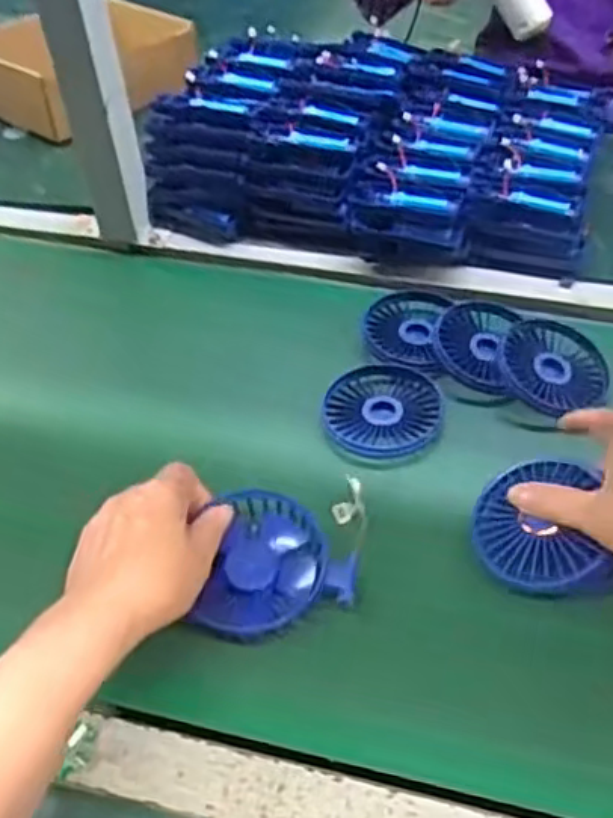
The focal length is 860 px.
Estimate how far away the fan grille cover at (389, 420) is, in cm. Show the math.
Edge pixels: (321, 413), (444, 413)
Actual span ≈ 9.0 cm
Span in the image = 444 - 321 = 123 px
Depth = focal length · actual span / span in the image = 860 · 9.0 / 123 = 62.9 cm
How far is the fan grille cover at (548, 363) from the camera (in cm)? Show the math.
Edge pixels: (500, 369), (609, 369)
Actual span ≈ 8.1 cm
Span in the image = 609 - 500 = 109 px
Depth = focal length · actual span / span in the image = 860 · 8.1 / 109 = 63.9 cm
